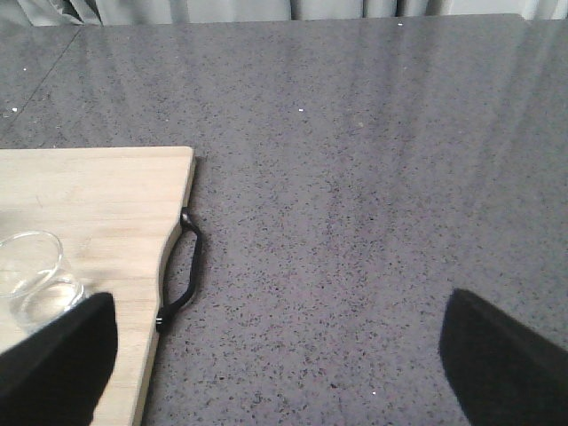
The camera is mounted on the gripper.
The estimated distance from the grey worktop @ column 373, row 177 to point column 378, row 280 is 4.7 inches.
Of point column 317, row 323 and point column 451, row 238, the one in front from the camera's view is point column 317, row 323.
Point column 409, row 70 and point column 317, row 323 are 15.1 inches apart.
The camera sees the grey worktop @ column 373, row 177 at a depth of 16.5 inches.
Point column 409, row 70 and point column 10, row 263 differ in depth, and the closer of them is point column 10, row 263.
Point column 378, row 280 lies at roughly 13.3 inches from the camera.
